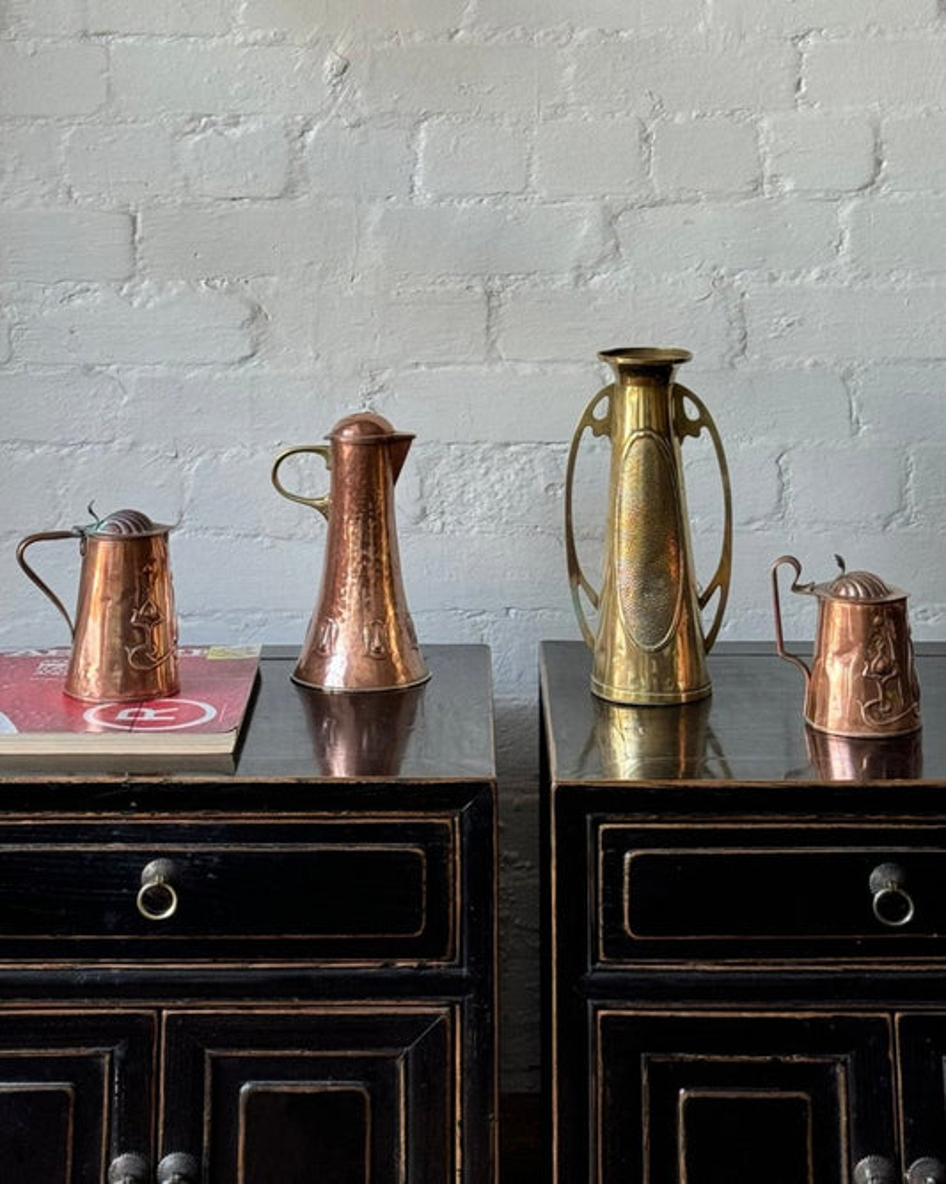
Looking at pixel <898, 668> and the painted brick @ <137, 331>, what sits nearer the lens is pixel <898, 668>.
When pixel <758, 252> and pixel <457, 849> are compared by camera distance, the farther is pixel <758, 252>.
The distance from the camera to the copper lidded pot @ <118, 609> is 1.9 metres.
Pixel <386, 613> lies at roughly 1.9 metres from the camera.
